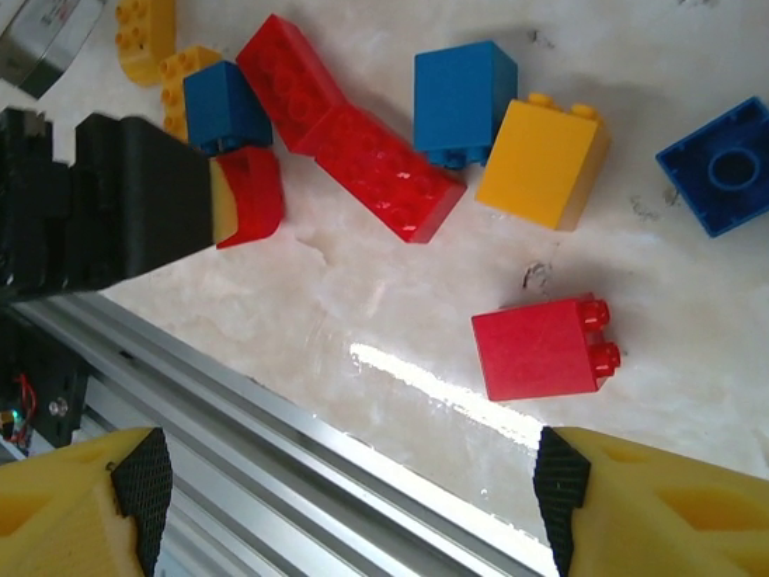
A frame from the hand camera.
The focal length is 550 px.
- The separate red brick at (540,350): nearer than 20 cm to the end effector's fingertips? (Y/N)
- Y.
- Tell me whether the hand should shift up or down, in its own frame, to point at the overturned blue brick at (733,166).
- Up.
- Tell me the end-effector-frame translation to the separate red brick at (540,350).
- 6.5 cm to the right, then 4.2 cm down, then 8.6 cm forward.
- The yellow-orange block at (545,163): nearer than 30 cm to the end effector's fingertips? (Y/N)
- Y.
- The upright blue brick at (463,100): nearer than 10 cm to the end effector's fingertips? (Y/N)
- N.
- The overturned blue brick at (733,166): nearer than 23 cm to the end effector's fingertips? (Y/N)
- Y.
